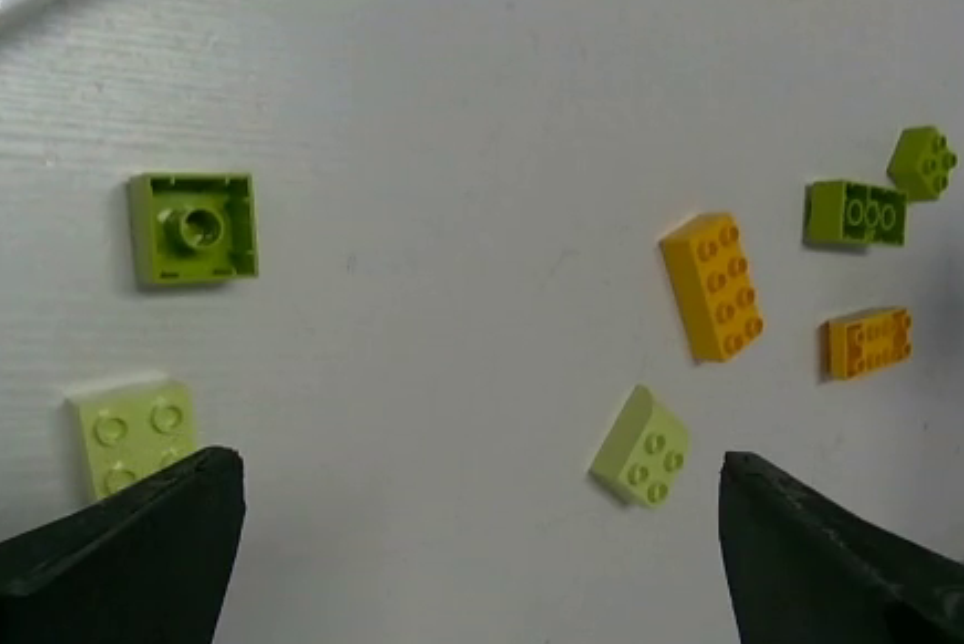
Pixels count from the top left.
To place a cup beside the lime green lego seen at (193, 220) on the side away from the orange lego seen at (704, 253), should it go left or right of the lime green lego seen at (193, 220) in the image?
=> left
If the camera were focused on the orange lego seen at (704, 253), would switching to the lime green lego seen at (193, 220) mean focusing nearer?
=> yes
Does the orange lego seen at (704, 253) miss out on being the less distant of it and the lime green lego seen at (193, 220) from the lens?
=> yes
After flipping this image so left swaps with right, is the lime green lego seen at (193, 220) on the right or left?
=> right
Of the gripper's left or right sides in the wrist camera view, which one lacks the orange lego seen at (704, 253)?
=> left
